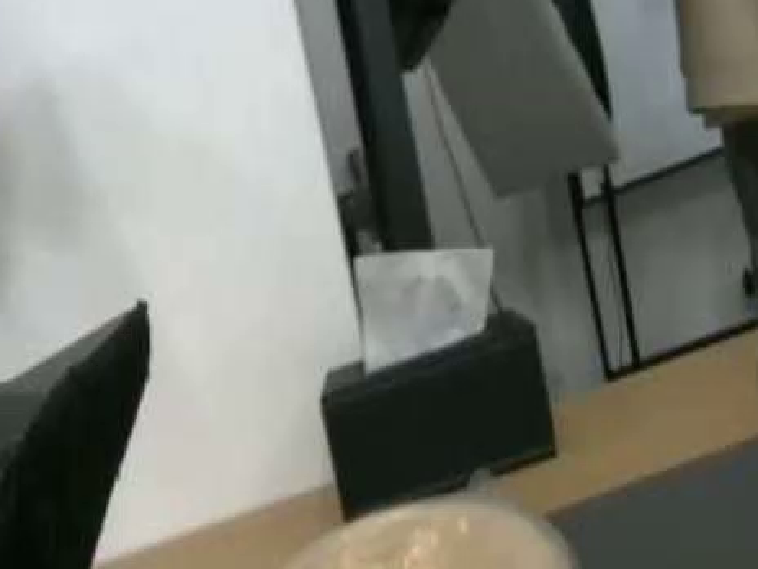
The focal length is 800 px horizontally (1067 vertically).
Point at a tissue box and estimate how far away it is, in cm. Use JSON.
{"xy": [454, 412], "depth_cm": 70.2}
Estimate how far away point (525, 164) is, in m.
2.084
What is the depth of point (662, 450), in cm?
64.4
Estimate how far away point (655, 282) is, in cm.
300.9
